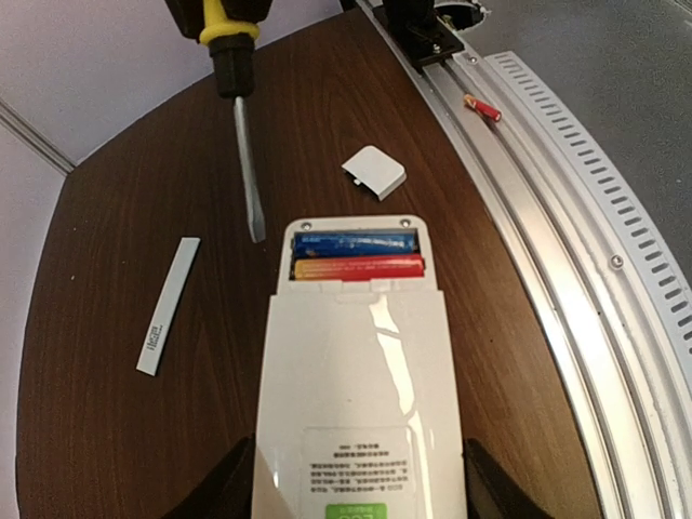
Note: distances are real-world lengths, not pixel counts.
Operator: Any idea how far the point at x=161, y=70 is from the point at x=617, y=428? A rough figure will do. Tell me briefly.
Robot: It's about 82 centimeters.
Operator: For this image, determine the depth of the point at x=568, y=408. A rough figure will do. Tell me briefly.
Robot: Maybe 20 centimeters.
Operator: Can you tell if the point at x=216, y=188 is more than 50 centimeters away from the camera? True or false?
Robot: false
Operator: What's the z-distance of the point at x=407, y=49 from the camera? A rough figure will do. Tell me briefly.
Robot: That's 39 centimeters.
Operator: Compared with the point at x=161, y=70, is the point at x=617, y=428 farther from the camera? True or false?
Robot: false
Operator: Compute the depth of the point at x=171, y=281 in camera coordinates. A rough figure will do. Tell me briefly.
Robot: Somewhere near 35 centimeters.
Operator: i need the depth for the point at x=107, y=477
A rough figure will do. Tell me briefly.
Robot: 28 centimeters, roughly.
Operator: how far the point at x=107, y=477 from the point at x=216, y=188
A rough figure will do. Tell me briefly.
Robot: Roughly 35 centimeters.
